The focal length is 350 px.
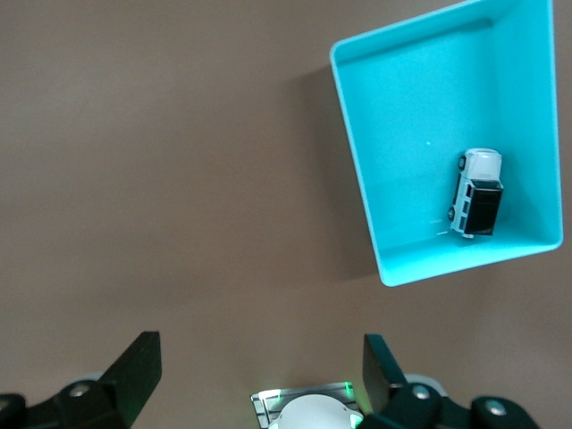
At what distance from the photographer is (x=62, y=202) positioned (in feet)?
1.871

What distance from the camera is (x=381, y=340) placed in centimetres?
14.1

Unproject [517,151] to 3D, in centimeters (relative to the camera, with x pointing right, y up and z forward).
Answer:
(31.7, 8.9, 47.4)

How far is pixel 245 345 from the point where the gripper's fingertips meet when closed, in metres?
0.510

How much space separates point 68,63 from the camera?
50.6 centimetres

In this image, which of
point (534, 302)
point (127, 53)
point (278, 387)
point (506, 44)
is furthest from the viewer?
point (278, 387)

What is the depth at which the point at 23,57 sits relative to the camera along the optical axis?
0.507 meters

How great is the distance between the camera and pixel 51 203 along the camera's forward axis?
1.876 feet

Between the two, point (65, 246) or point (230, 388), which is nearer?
point (65, 246)

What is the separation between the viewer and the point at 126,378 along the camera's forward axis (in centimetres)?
11.8

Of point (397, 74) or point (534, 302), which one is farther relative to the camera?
point (534, 302)

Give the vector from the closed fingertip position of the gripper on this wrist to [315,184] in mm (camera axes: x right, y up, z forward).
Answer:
(54, 109, 379)

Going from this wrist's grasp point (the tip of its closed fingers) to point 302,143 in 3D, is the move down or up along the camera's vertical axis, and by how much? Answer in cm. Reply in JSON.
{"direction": "up", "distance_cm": 17.0}

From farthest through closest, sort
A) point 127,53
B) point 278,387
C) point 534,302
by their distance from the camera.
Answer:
1. point 278,387
2. point 534,302
3. point 127,53

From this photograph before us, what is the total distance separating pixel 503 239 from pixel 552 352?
28.4 cm

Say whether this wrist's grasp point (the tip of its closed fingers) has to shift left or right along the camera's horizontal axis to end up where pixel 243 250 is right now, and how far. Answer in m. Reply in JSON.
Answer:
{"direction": "left", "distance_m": 0.064}

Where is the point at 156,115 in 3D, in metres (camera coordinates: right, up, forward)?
(-0.200, 0.152, 0.523)

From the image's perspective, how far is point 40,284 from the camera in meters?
0.618

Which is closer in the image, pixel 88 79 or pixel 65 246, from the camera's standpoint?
pixel 88 79

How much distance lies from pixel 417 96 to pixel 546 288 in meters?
0.391

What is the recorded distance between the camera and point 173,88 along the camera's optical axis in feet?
1.674

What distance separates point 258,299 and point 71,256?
1.099ft

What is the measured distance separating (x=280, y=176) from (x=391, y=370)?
44.1 centimetres

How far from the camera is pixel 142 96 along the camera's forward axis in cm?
51.6

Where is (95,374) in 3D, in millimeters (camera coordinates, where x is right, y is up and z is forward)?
(-376, -310, 668)

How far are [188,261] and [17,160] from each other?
317 millimetres
